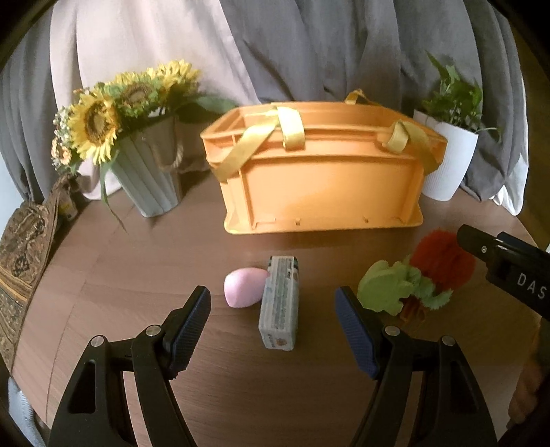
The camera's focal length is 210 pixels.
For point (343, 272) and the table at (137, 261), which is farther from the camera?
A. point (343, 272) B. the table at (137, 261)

B

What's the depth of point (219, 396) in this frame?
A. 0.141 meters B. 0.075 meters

A

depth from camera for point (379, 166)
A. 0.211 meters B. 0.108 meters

A

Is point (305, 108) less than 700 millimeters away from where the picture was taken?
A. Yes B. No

A

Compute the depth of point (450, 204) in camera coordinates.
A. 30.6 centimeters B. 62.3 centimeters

A

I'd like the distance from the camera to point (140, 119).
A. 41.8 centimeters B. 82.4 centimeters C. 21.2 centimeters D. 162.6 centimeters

C

